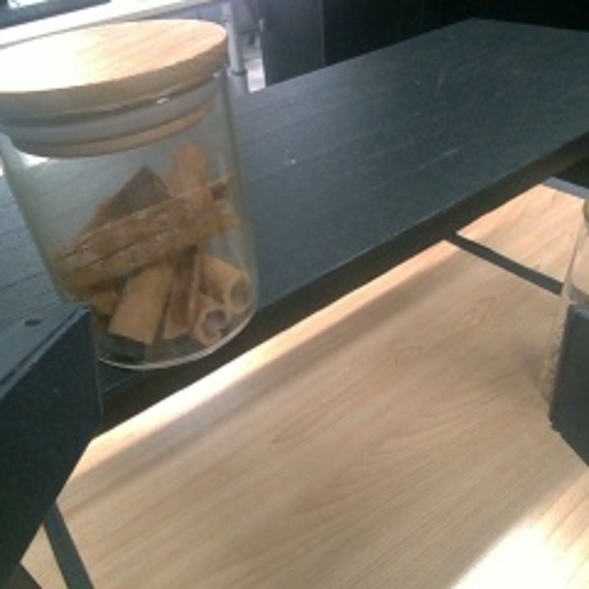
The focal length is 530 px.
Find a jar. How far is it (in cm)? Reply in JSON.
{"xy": [101, 99], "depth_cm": 11.2}
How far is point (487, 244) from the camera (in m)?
0.570
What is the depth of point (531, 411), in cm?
39.6
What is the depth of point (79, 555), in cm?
34.4
